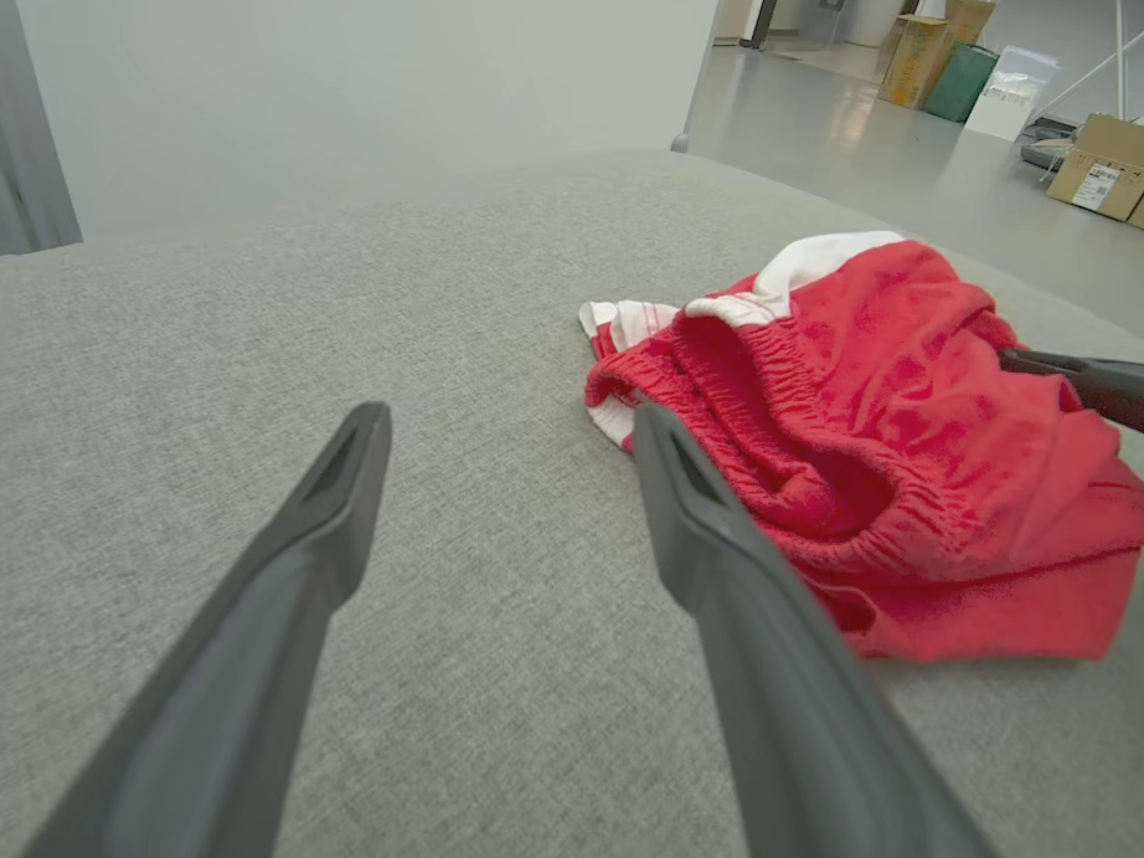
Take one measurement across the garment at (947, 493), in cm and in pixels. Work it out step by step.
Real span ≈ 15.6 cm
Edges: (713, 293), (1115, 636)
Span in pixels = √((1115 − 713)² + (636 − 293)²) = 528 px
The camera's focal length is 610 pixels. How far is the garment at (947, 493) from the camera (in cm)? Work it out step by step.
Distance = focal length × real span ÷ span in pixels = 610 × 15.6 ÷ 528 = 18.0 cm
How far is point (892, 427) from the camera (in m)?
0.179
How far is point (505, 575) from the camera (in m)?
0.161
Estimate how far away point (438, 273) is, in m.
0.287
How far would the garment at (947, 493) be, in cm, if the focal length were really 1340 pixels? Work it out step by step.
Distance = focal length × real span ÷ span in pixels = 1340 × 15.6 ÷ 528 = 39.6 cm
